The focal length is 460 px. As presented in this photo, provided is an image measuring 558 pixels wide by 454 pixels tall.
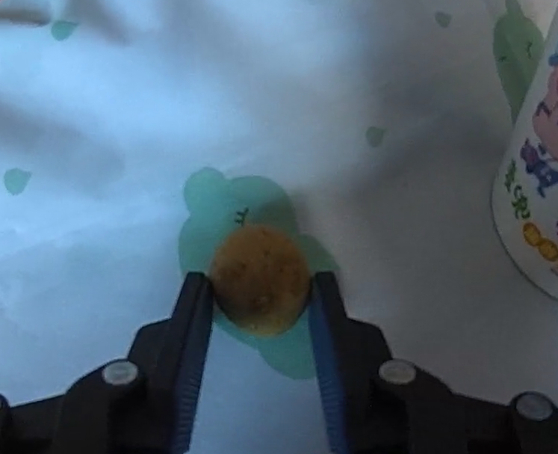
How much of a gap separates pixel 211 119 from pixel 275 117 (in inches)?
0.79

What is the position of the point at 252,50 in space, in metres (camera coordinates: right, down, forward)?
(-0.008, -0.055, 0.135)

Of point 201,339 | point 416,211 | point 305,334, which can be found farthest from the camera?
point 416,211

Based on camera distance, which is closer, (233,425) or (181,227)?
(233,425)

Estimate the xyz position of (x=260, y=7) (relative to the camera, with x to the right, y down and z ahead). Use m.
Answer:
(-0.006, -0.071, 0.136)

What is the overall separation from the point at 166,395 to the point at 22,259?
74 millimetres

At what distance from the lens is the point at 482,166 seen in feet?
0.540

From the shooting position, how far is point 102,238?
0.128m

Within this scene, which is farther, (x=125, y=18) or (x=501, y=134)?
(x=501, y=134)

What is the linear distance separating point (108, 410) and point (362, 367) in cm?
4.8

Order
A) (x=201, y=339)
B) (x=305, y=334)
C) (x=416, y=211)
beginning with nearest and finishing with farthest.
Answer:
(x=201, y=339) → (x=305, y=334) → (x=416, y=211)

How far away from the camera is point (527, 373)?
12.4 centimetres

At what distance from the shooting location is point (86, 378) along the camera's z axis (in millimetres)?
78

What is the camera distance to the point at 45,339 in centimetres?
11.9

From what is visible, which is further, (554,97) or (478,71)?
(478,71)

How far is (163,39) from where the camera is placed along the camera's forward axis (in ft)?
0.414

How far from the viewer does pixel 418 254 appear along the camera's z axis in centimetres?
14.5

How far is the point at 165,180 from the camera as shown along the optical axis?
13.0cm

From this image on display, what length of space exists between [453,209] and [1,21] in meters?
0.168

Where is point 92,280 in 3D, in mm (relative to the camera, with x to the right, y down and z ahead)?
(-55, 17, 128)

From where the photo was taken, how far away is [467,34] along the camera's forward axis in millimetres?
163

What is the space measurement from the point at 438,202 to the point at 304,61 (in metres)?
0.068
